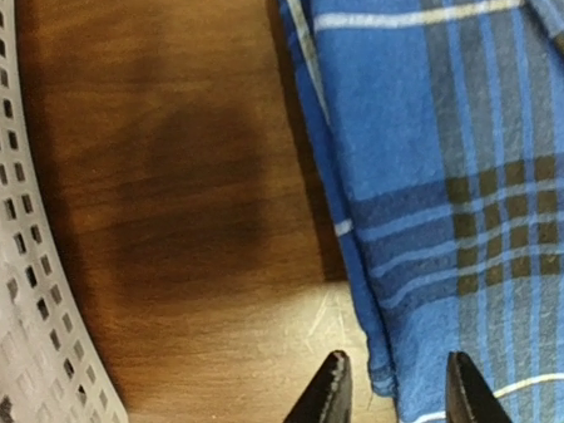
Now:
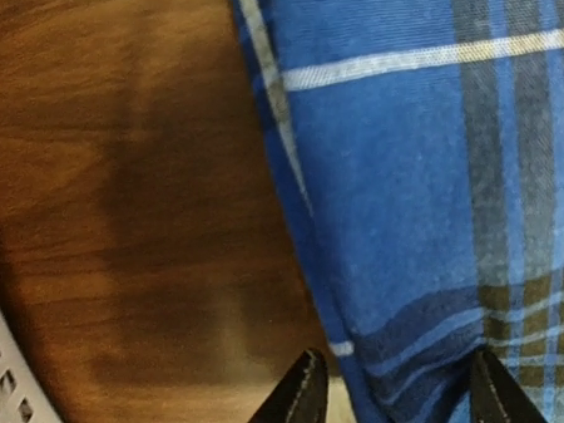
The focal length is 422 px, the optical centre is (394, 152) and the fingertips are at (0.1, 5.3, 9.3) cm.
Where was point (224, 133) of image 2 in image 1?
[260, 83]
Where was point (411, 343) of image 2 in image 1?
[394, 219]
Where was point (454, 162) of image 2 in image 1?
[422, 86]
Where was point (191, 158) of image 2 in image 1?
[233, 101]
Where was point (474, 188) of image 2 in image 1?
[436, 102]
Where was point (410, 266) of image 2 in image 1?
[395, 160]
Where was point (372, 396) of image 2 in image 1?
[364, 271]
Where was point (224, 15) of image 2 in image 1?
[262, 2]
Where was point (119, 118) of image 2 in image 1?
[178, 73]
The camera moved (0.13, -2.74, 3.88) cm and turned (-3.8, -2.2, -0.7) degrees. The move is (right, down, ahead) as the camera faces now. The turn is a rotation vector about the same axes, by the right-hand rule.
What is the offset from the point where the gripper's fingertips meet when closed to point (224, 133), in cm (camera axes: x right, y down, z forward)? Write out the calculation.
In image 1: (260, 83)
Lens distortion: small
With the camera's turn undone = (260, 83) rotated by (3.8, 2.2, 0.7) degrees = (277, 53)
Disparity in y = 53 - 133 = -80 px
Pixels from centre = 53 - 152 = -99 px
Depth = (focal length · move down - pixels from centre · move ahead) / disparity = (422 · (-2.74) - (-99) · 3.88) / (-80) = (-1156.28 - (-384.12)) / (-80) = -772.16 / (-80) = 9.7 cm
Right of the camera ≈ -4.1 cm
Down from the camera ≈ -0.4 cm
Offset = (right, down, depth) - fingertips = (-4.1, -0.4, 9.7) - (0.1, 5.3, 9.3) = (-4.2, -5.7, 0.4) cm
Would the fingertips close on that exact spot? no
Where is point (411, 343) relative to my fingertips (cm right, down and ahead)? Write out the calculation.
In image 1: (394, 219)
Lens distortion: too large to triangulate
Estimated depth ≈ 8.4 cm
Right of the camera ≈ 0.4 cm
Down from the camera ≈ 4.1 cm
Offset = (right, down, depth) - fingertips = (0.4, 4.1, 8.4) - (0.1, 5.3, 9.3) = (0.3, -1.2, -0.9) cm
Would the fingertips close on that exact spot? maybe
